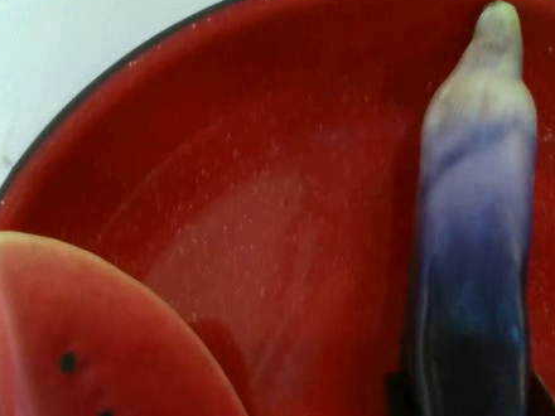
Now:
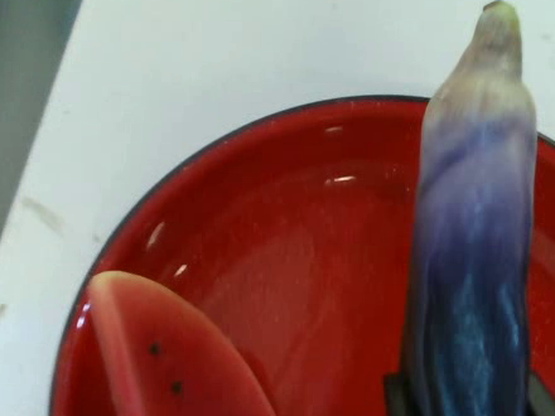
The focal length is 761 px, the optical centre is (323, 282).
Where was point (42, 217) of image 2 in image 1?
out of view
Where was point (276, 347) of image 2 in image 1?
[259, 331]
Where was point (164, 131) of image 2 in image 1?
[105, 9]
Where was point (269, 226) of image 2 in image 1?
[253, 156]
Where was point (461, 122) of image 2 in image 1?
moved
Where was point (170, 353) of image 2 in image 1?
[95, 361]
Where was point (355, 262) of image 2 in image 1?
[374, 215]
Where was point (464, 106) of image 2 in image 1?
moved
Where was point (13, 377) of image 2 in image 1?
out of view
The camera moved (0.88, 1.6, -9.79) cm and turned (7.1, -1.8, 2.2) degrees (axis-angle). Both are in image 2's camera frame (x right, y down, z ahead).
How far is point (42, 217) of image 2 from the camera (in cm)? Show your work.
Match in image 1: out of view, so can't triangulate
Depth by eye ~ 36.3 cm
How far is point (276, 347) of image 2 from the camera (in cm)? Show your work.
Match in image 1: (259, 331)
Lens distortion: small
With the camera's turn undone = (259, 331) rotated by (-7.1, 1.8, -2.2) degrees = (286, 429)
Disparity in y = 429 - 347 = 82 px
Pixels from centre = 429 - 282 = 147 px
Depth = (focal length * move down - pixels from centre * move ahead) / disparity = (761 * 1.6 - 147 * (-9.79)) / 82 = (1217.6 - (-1439.13)) / 82 = 2656.73 / 82 = 32.4 cm
